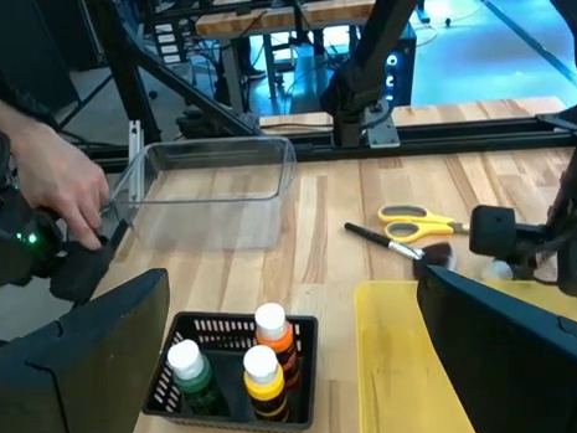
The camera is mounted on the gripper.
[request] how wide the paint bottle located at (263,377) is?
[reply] 3.1 centimeters.
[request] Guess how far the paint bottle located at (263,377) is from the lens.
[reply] 32.8 centimeters.
